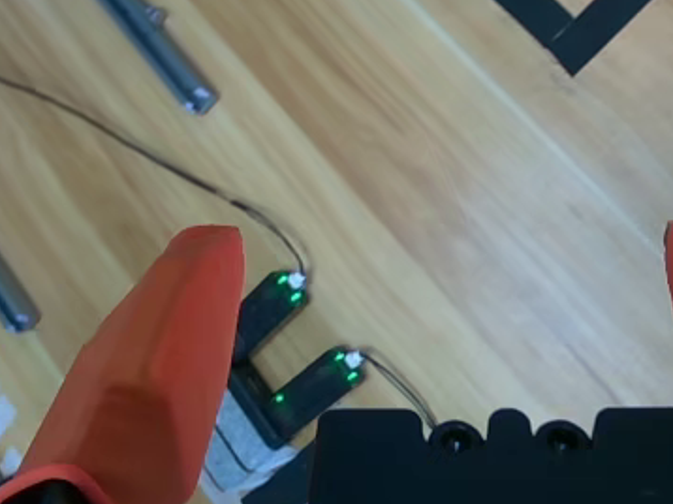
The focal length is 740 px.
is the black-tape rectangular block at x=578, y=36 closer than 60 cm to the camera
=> Yes
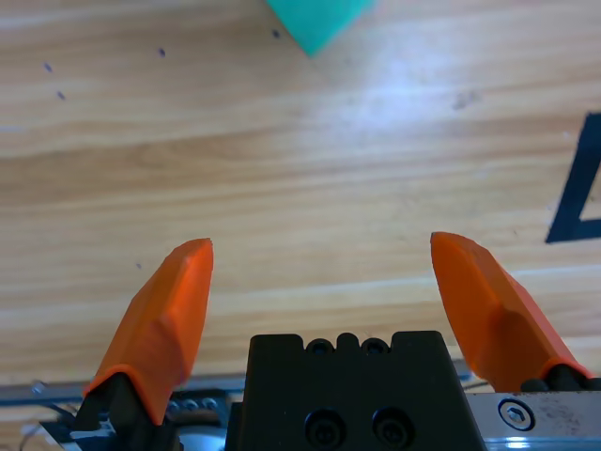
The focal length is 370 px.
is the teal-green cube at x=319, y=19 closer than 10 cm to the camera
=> No
